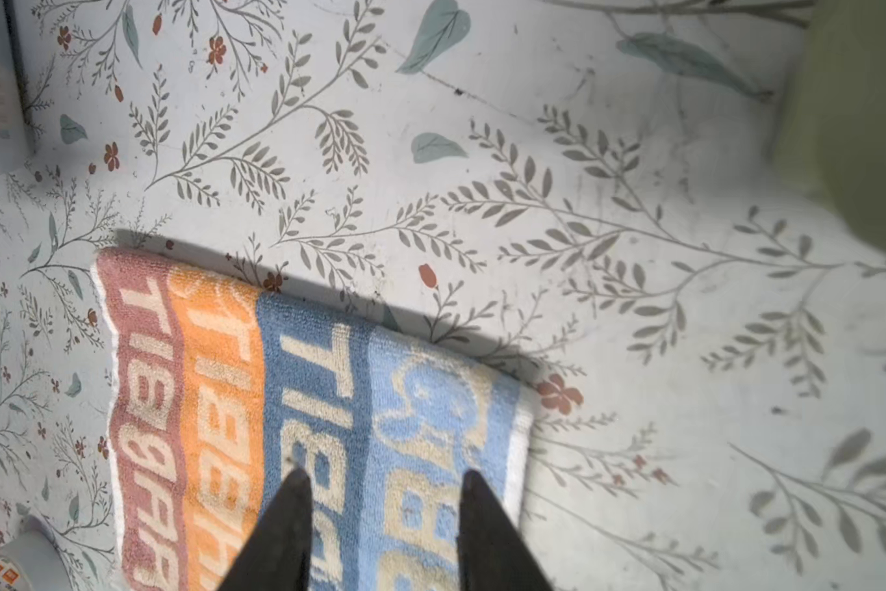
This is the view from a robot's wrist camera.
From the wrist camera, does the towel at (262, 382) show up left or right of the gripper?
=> left
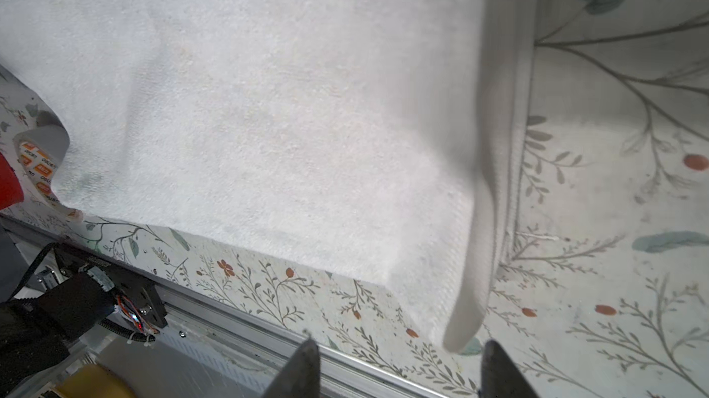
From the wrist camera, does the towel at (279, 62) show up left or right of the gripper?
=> left
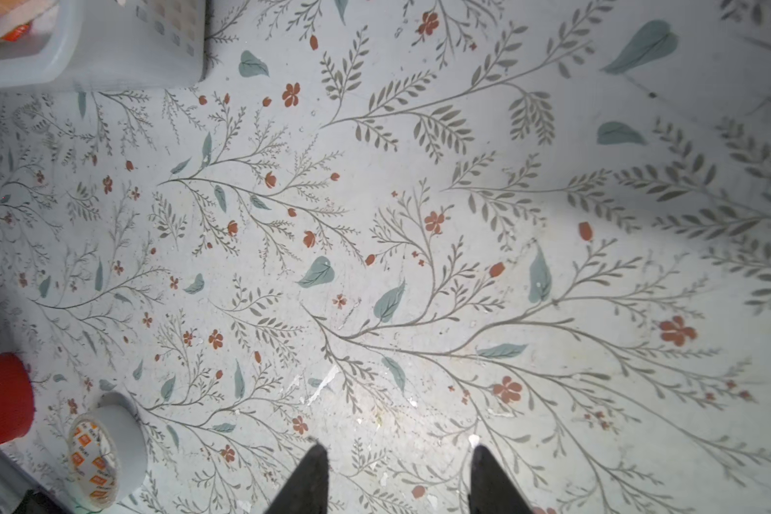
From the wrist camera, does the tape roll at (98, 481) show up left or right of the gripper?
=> left
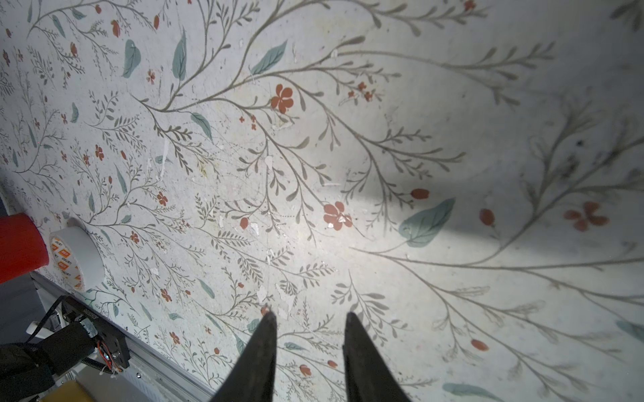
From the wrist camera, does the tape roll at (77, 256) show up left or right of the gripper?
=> left
